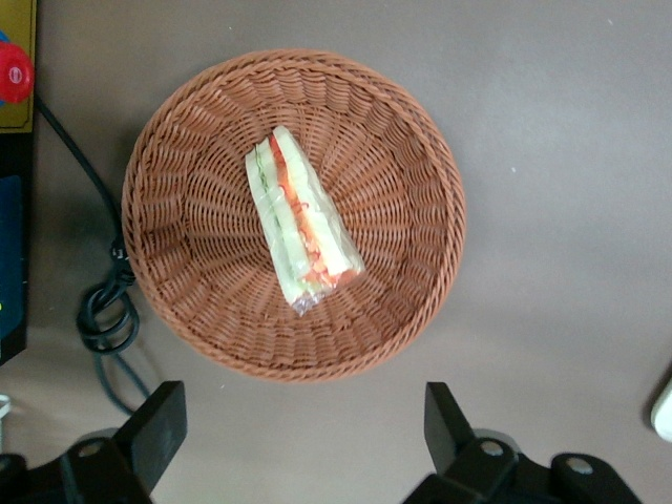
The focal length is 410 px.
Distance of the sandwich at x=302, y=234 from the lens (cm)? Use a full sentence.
Along the camera's viewing axis, the sandwich at x=302, y=234 is 29.0 centimeters out.
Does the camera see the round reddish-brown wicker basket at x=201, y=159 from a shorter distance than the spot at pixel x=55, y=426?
Yes.
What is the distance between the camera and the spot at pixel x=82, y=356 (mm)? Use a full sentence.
The spot at pixel x=82, y=356 has a depth from the camera of 451 millimeters.
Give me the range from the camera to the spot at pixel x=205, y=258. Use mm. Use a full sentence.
In this image, the depth of the spot at pixel x=205, y=258 is roughly 400 millimeters.
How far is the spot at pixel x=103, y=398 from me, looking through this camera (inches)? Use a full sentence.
From the lens, the spot at pixel x=103, y=398 is about 18.5 inches away.
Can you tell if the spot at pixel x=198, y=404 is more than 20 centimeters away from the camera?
Yes.
